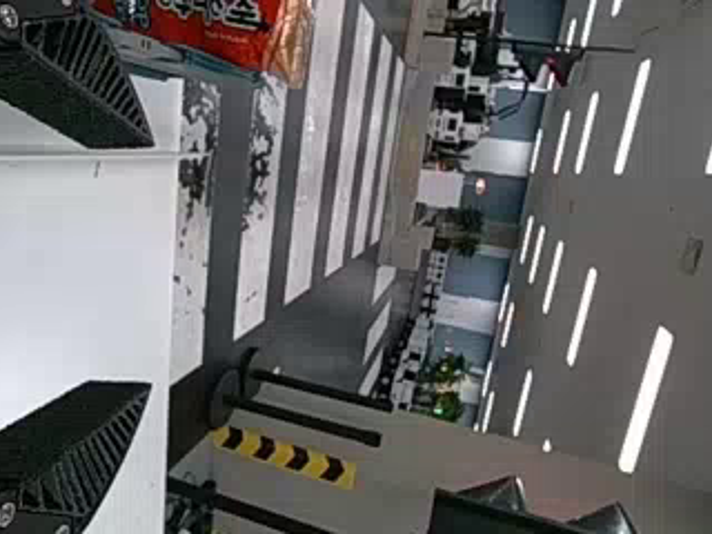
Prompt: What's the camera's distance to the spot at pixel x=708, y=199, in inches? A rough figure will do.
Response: Its depth is about 140 in.

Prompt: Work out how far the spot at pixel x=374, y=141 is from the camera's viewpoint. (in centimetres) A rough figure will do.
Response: Roughly 518 cm from the viewpoint.

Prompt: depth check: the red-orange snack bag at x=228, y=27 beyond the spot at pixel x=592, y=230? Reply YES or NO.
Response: NO

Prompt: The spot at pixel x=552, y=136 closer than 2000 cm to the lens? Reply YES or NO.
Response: YES

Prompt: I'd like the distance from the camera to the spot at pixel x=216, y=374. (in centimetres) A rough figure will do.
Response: Around 249 cm.

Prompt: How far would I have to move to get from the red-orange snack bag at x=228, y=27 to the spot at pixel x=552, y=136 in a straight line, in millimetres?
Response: roughly 12247 mm

